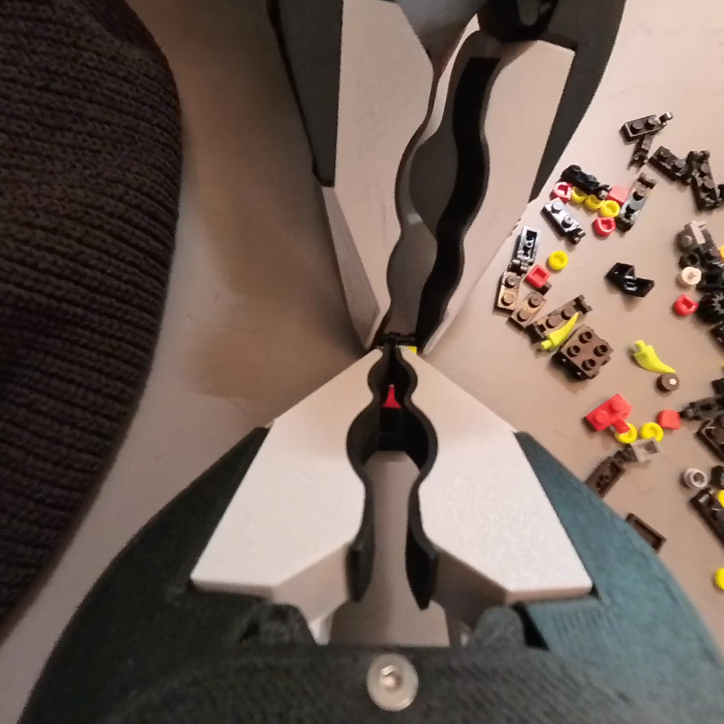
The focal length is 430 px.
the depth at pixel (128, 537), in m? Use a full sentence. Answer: Pixel (128, 537) is at a depth of 0.157 m.
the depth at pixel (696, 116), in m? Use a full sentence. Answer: Pixel (696, 116) is at a depth of 0.201 m.
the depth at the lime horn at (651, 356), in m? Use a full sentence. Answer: The lime horn at (651, 356) is at a depth of 0.168 m.
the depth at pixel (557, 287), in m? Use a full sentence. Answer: Pixel (557, 287) is at a depth of 0.180 m.
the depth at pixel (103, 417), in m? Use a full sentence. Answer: Pixel (103, 417) is at a depth of 0.151 m.
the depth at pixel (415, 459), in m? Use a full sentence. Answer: Pixel (415, 459) is at a depth of 0.108 m.
